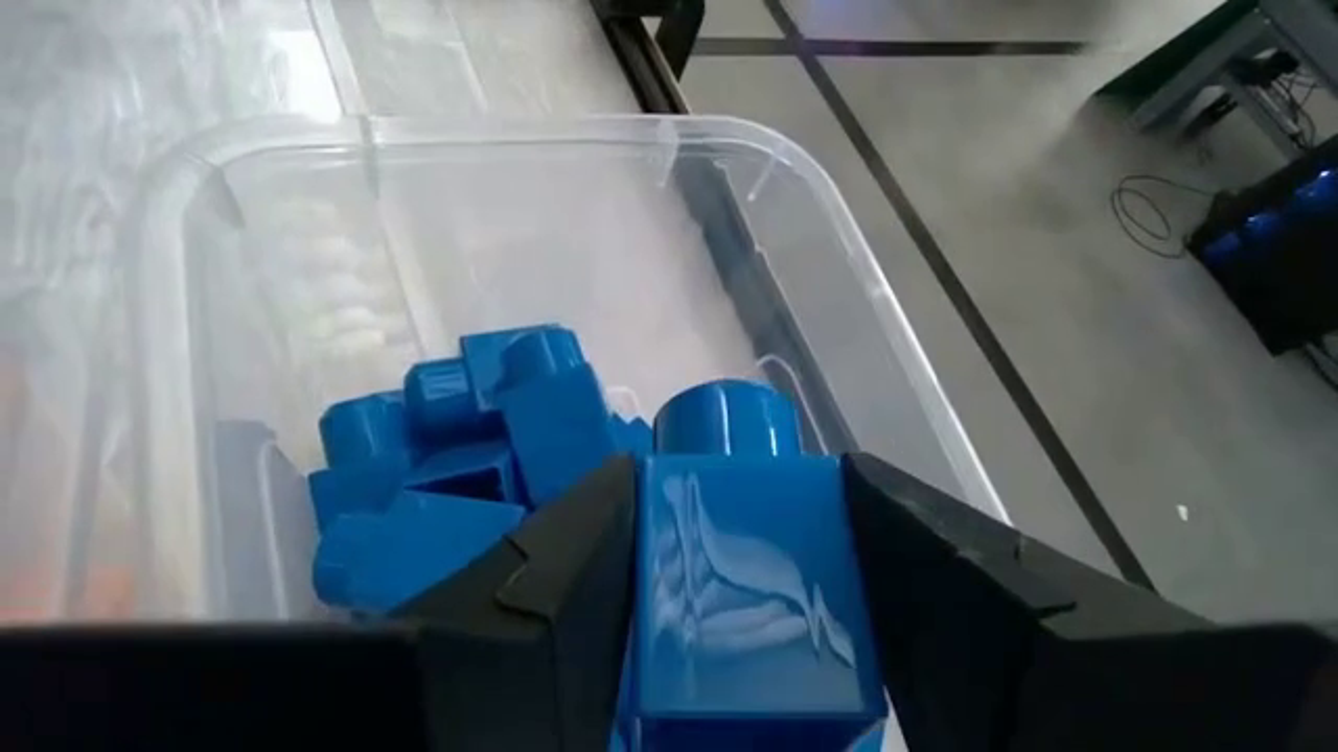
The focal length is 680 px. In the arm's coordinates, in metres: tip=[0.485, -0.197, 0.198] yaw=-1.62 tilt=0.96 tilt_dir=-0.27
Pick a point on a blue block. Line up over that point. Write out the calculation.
Blue block: pixel (745, 575)
Spot straight below the gripper: (732, 492)
Error right in the picture ~ -0.004 m
Error up in the picture ~ -0.017 m
Picture right, in the arm's axes = (cos(yaw), sin(yaw)) = (cos(-1.62), sin(-1.62)) = (-0.049, -0.999)
Picture up, in the arm's axes = (-sin(yaw), cos(yaw)) = (0.999, -0.049)
Move = error right * picture right + error up * picture up = -0.004 * (-0.049, -0.999) + (-0.017) * (0.999, -0.049) = (-0.017, 0.005) m
New position = tip + move = (0.485, -0.197) + (-0.017, 0.005) = (0.468, -0.192) m
Distance to move = sqrt((-0.017)**2 + 0.005**2) = 0.018 m
Lined up before the move (within 0.02 m)? 0.018 < 0.02, so yes
